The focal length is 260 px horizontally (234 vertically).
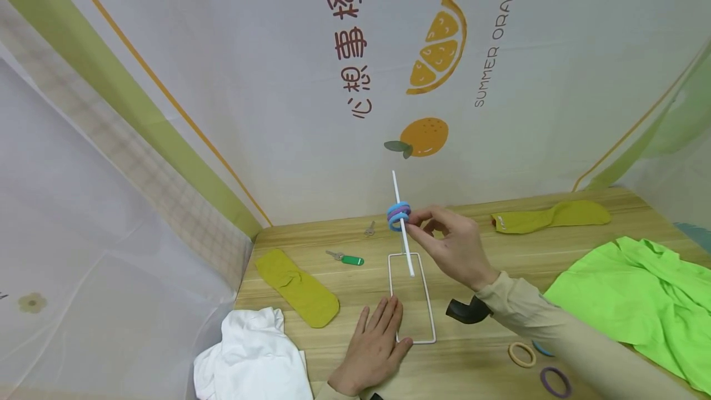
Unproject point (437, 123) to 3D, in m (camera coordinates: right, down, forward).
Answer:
(0.154, -0.162, 0.492)

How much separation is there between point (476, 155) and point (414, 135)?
186 millimetres

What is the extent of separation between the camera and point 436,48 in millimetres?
379

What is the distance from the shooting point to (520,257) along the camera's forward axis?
58.6 cm

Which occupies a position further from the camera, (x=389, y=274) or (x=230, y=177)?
(x=389, y=274)

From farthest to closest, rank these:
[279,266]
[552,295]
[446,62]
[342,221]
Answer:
[342,221]
[279,266]
[552,295]
[446,62]

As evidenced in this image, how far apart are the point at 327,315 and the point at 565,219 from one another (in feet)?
1.970

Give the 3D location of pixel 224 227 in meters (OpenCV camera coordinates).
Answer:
(-0.325, 0.072, 0.638)

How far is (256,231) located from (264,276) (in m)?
0.165

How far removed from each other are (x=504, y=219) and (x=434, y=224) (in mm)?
355

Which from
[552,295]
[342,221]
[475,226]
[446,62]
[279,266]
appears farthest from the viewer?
[342,221]

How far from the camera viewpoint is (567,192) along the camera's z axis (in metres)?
0.675

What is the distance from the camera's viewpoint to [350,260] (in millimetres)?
639

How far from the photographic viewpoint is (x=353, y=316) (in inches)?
21.03

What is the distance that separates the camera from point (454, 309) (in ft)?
1.180

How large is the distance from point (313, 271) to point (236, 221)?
230 mm

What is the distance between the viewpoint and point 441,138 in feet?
1.708

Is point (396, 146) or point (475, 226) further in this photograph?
point (396, 146)

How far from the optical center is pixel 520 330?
0.317 meters

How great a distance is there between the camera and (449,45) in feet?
1.244

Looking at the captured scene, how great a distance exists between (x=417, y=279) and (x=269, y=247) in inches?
15.64

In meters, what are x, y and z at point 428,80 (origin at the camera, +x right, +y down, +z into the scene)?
(0.115, -0.215, 0.416)
